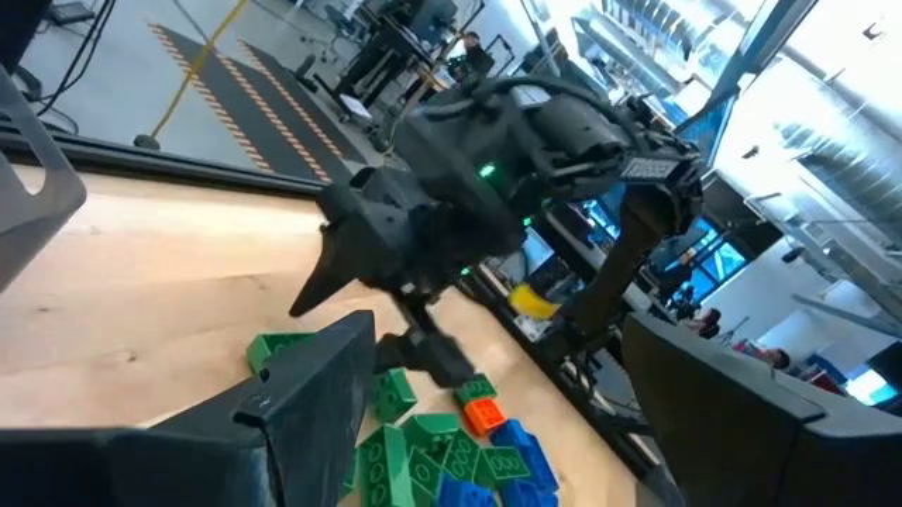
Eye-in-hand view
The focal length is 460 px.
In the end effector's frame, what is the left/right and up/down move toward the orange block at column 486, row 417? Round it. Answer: Right by 0.02m / down by 0.26m.
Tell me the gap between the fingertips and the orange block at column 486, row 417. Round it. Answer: 0.40m.
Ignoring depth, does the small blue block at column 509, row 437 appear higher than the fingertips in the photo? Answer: No.
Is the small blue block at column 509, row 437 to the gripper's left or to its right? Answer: Right.
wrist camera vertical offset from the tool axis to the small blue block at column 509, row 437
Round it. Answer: Down by 0.29m.
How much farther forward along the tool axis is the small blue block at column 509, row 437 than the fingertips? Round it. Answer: 0.29m.
